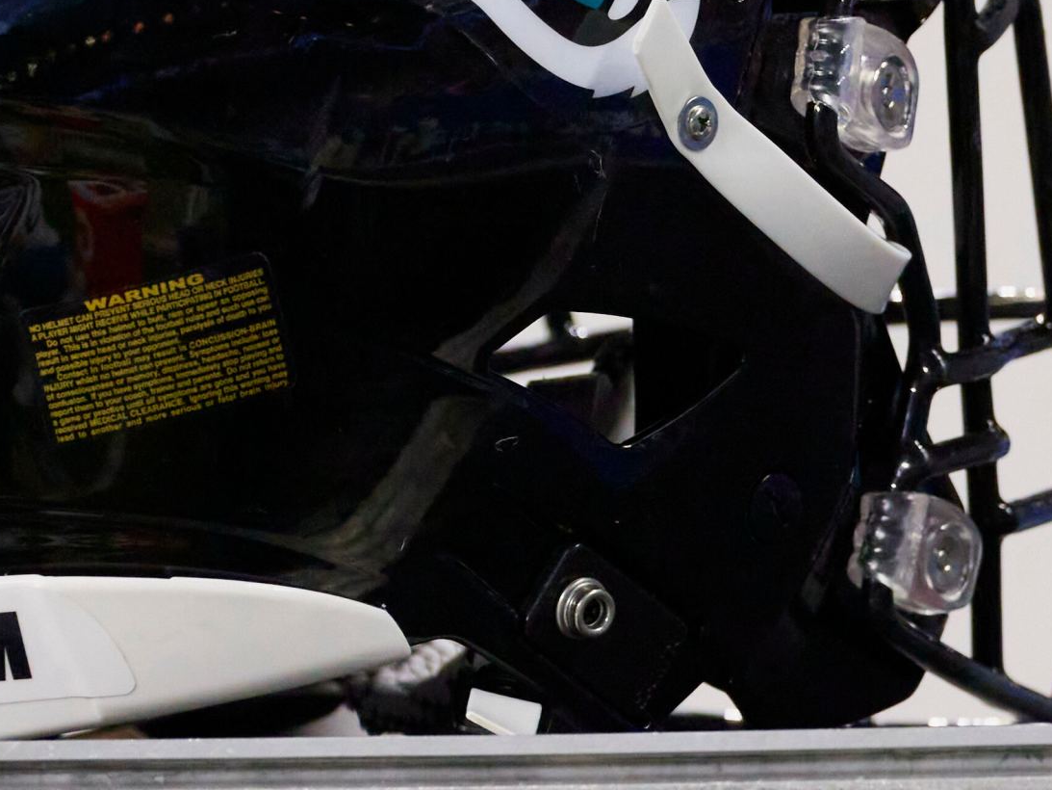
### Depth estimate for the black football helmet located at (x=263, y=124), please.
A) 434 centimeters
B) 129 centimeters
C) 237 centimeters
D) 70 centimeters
D)

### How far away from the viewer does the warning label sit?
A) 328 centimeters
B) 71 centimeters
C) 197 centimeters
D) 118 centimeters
B)

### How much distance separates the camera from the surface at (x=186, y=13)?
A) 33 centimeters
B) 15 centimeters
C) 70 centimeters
C)

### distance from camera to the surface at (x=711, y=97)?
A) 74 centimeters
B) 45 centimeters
A)

